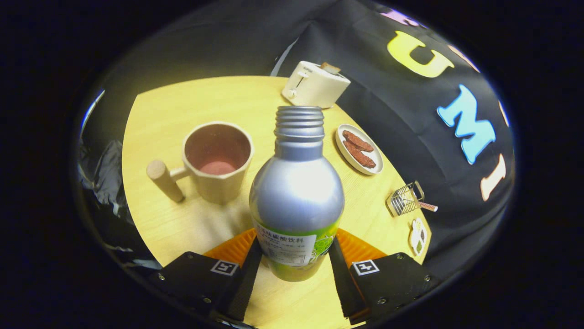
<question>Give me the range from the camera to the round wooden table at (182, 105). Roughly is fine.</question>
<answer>About 303 millimeters.</answer>
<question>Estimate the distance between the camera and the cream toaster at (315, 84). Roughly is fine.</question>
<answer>About 361 millimeters.</answer>
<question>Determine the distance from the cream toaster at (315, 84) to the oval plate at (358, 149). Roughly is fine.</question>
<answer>About 271 millimeters.</answer>
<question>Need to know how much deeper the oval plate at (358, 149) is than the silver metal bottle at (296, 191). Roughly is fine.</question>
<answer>About 380 millimeters.</answer>
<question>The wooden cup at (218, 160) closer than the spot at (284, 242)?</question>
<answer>Nope.</answer>
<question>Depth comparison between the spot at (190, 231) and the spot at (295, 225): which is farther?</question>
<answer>The spot at (190, 231).</answer>
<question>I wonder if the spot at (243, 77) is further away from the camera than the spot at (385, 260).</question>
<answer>Yep.</answer>
